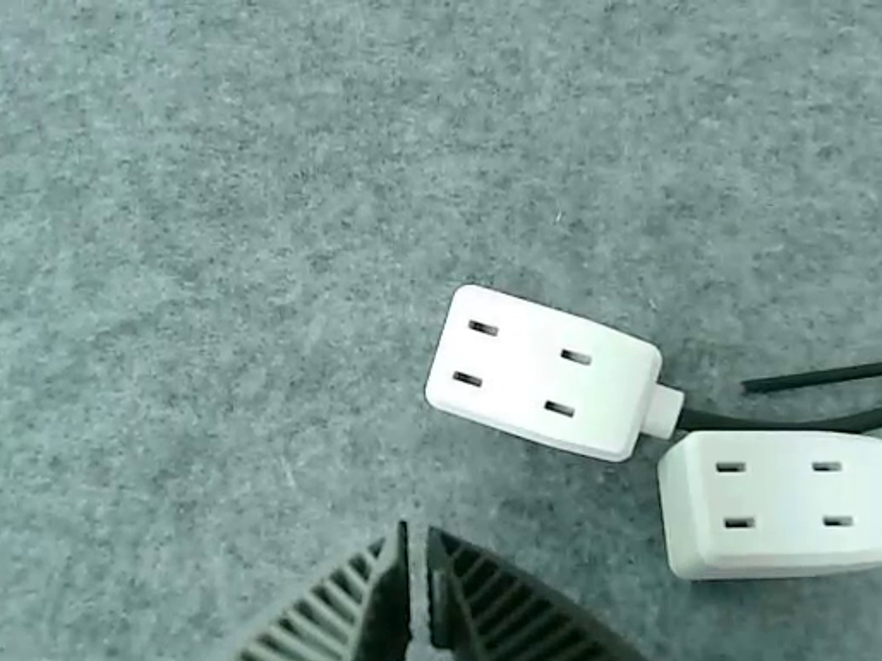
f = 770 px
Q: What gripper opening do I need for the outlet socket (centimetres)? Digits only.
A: 2.9
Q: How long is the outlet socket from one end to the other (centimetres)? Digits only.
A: 5.7
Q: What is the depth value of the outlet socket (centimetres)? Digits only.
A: 17.1
